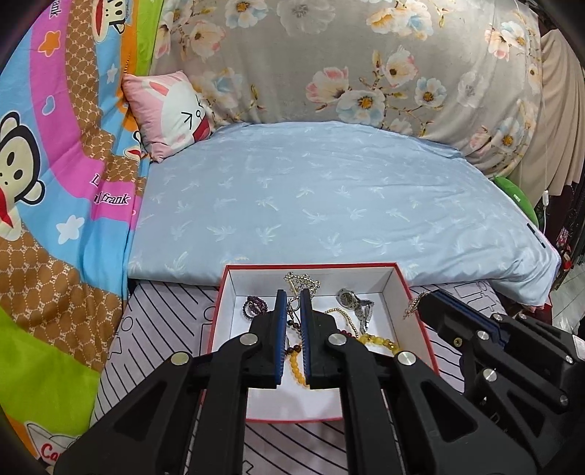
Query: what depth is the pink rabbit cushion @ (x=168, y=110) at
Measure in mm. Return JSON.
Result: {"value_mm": 578}
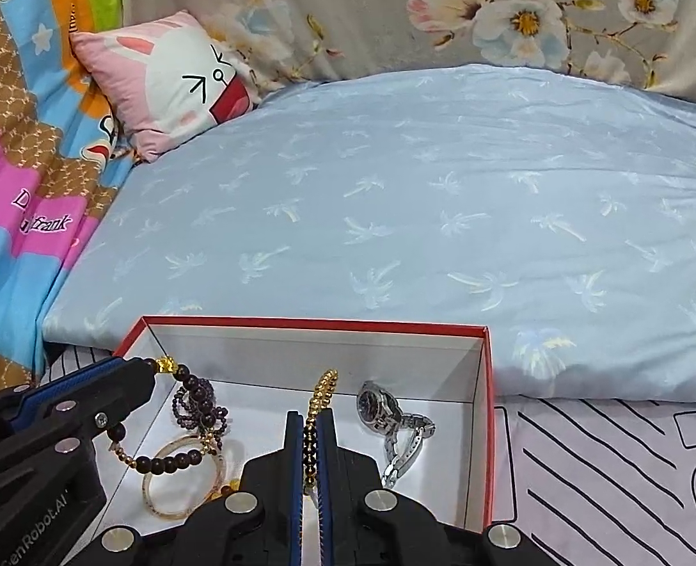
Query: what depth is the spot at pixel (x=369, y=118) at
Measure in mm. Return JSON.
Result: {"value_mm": 628}
